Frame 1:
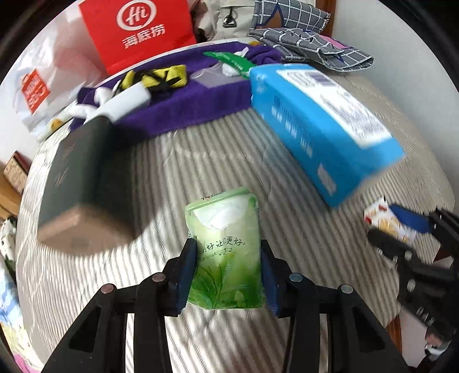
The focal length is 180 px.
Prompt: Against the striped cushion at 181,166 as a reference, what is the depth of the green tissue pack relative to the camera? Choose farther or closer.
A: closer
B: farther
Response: A

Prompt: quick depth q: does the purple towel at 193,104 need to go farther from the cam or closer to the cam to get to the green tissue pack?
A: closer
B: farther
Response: A

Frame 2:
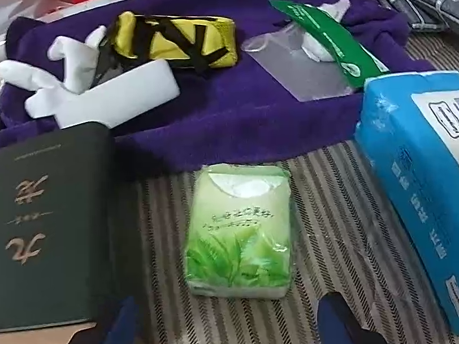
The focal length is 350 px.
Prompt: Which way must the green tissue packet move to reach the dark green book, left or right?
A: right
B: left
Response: B

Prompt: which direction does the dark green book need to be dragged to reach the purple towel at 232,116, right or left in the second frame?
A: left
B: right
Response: B

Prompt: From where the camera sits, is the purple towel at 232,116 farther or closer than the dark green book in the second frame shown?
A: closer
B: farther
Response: B

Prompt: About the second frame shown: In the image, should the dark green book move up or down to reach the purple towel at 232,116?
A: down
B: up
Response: B

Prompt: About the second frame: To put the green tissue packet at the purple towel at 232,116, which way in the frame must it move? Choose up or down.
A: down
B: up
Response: B

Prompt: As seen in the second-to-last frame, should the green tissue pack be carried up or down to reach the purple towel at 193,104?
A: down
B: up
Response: B

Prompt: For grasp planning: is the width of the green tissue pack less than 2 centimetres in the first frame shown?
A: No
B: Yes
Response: A

